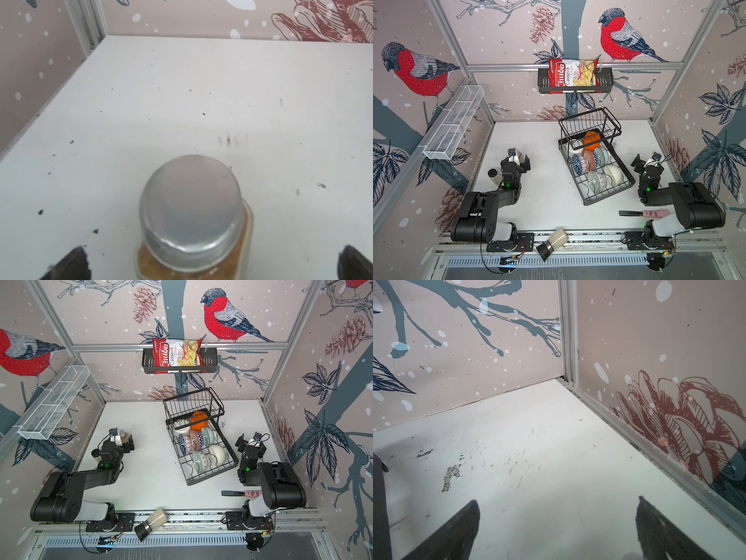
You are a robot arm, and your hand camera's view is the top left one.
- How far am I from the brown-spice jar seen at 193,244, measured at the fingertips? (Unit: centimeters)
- 0.9 centimeters away.
